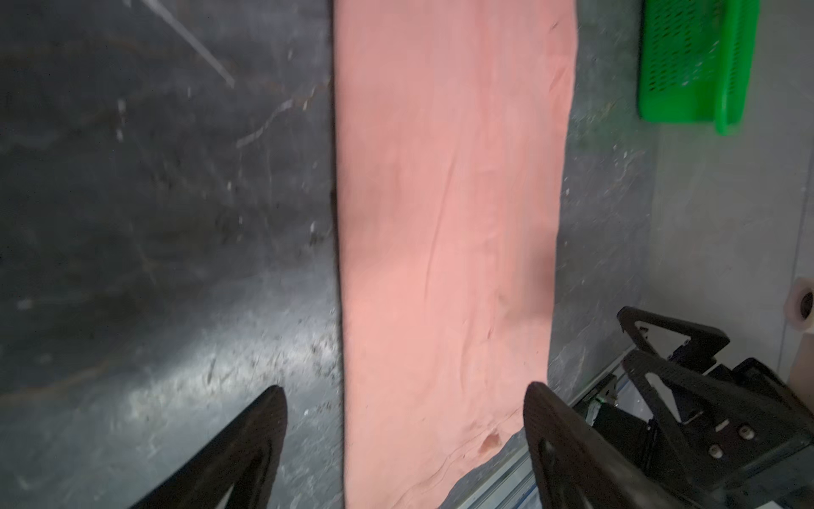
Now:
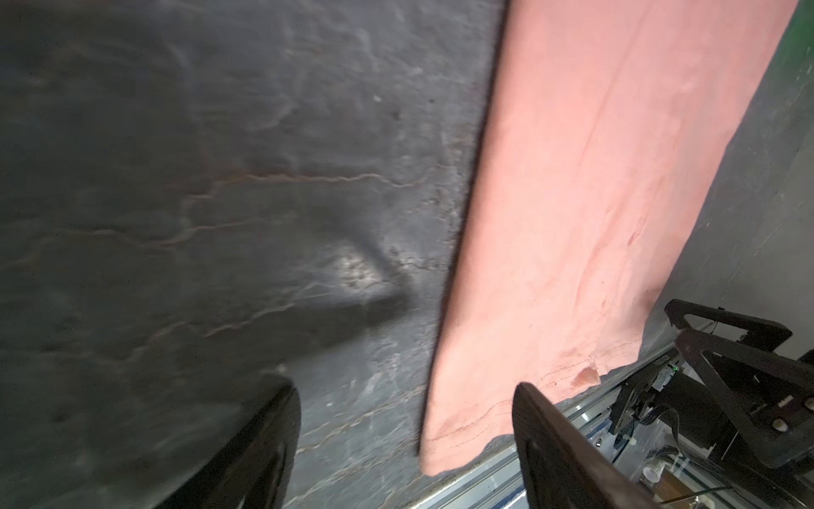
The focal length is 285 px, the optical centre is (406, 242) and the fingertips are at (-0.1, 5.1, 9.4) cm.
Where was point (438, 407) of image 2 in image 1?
[355, 506]
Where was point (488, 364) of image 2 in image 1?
[393, 461]
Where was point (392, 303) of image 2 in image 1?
[299, 443]
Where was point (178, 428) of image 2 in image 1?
out of view
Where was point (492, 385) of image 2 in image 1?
[401, 475]
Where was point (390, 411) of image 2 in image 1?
out of view
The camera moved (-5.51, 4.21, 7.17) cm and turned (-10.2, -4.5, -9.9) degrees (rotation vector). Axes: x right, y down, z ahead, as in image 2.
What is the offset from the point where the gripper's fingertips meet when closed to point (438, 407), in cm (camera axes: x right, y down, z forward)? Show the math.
Same point in image 1: (355, 506)
Lens distortion: small
Corrected for the turn = (355, 506) rotated by (10.2, 4.5, 9.9) degrees = (348, 413)
Parallax in x = 348 - 438 = -90 px
Pixels from centre = 348 - 406 = -58 px
Depth = (focal length * move right - pixels from centre * move ahead) / parallax = (285 * (-5.51) - (-58) * 7.17) / (-90) = (-1570.35 - (-415.86)) / (-90) = -1154.49 / (-90) = 12.8 cm
Right of the camera: about 1.4 cm
Down from the camera: about 6.9 cm
Offset = (right, down, depth) - fingertips = (1.4, 6.9, 12.8) - (-0.1, 5.1, 9.4) = (1.5, 1.8, 3.4) cm
Would the fingertips close on that exact spot? no
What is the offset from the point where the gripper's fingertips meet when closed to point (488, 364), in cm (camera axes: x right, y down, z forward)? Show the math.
Same point in image 1: (393, 461)
Lens distortion: small
Corrected for the turn = (393, 461) rotated by (10.2, 4.5, 9.9) degrees = (386, 386)
Parallax in x = 386 - 488 = -102 px
Pixels from centre = 386 - 406 = -20 px
Depth = (focal length * move right - pixels from centre * move ahead) / parallax = (285 * (-5.51) - (-20) * 7.17) / (-102) = (-1570.35 - (-143.4)) / (-102) = -1426.95 / (-102) = 14.0 cm
Right of the camera: about 4.0 cm
Down from the camera: about 5.6 cm
Offset = (right, down, depth) - fingertips = (4.0, 5.6, 14.0) - (-0.1, 5.1, 9.4) = (4.1, 0.5, 4.6) cm
Would the fingertips close on that exact spot? no
